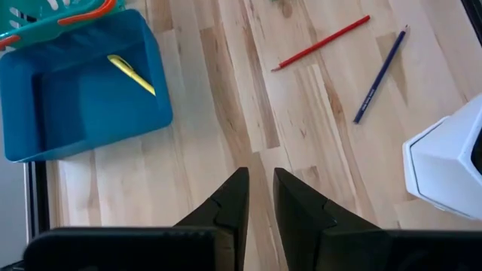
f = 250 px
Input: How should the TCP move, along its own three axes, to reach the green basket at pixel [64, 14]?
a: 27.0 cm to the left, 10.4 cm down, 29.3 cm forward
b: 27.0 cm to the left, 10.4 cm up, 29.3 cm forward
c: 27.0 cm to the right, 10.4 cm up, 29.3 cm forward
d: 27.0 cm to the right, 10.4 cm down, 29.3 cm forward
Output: b
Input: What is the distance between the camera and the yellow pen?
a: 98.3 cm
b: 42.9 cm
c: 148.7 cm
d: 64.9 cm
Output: b
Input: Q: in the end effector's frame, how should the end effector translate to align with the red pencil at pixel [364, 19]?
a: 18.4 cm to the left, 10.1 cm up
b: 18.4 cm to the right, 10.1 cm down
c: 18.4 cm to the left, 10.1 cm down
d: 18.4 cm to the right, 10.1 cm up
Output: d
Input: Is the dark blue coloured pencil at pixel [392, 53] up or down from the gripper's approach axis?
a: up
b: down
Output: a
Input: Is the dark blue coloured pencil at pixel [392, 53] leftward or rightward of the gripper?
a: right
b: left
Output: a
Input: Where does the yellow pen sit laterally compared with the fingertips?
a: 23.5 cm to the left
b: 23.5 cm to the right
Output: a
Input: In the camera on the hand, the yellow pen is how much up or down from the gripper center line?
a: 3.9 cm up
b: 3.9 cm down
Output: a
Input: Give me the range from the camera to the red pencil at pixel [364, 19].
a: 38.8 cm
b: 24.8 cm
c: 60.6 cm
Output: a
